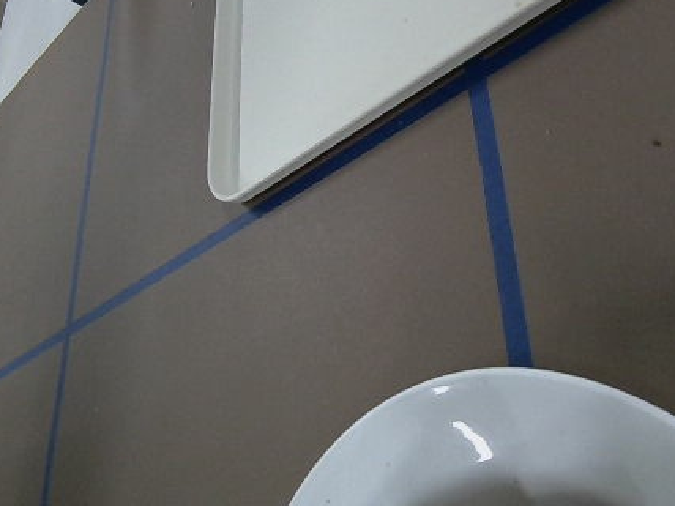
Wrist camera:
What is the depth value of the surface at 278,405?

Roughly 36.2 centimeters.

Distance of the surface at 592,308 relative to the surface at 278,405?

Around 17.2 centimeters.

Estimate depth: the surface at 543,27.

Roughly 30.4 centimeters.

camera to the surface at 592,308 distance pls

Close to 25.1 centimeters.

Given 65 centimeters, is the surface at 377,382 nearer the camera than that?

yes

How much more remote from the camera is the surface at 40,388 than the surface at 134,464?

About 14.1 centimeters.

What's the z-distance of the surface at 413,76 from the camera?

That's 34.3 centimeters.

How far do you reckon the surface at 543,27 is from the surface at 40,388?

I'd say 47.5 centimeters.

